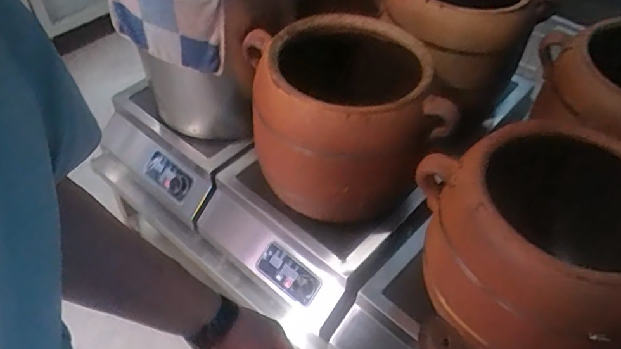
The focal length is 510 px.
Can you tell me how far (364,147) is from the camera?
93.6 centimetres

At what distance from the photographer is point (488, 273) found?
766 mm

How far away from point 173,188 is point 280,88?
56.5cm

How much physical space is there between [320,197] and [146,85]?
0.664 metres

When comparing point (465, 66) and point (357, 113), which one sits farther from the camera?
point (465, 66)

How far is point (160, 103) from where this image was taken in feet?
4.453

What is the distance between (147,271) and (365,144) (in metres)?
0.516

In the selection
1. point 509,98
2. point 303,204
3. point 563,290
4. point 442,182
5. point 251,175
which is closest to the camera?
point 563,290

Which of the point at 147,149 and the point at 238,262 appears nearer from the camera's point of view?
the point at 238,262

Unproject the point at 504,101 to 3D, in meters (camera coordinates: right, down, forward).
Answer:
(0.616, -0.231, 1.611)

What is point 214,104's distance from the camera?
1.231 meters

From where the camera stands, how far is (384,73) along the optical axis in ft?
4.031

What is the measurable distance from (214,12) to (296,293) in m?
0.640

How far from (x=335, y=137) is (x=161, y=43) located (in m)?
0.456

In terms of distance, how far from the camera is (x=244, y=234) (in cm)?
124.3

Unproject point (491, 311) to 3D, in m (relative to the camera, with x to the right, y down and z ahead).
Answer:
(0.287, 0.218, 0.806)

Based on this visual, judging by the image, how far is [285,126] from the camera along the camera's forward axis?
953 millimetres

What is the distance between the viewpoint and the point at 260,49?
1078 mm

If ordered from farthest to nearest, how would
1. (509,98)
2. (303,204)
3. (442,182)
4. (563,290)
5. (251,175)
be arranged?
(509,98)
(251,175)
(303,204)
(442,182)
(563,290)

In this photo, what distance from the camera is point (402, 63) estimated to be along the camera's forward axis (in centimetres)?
119.1

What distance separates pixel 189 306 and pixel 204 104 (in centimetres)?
79.2

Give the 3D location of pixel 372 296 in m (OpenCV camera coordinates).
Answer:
(0.131, 0.255, 1.063)

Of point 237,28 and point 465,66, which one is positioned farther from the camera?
point 465,66
